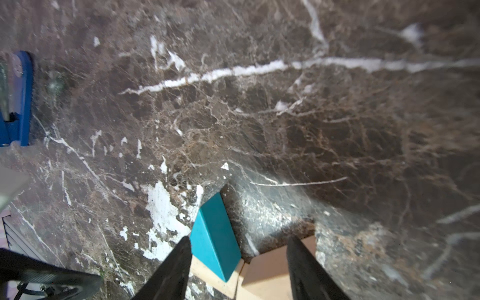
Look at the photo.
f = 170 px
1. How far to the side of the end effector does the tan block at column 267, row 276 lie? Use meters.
0.019 m right
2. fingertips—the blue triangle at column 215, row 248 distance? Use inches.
1.5 in
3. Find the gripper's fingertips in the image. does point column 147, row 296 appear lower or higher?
lower
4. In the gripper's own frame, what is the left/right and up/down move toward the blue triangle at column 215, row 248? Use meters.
0.018 m left, 0.029 m down
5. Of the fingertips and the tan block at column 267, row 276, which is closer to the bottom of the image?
the tan block at column 267, row 276
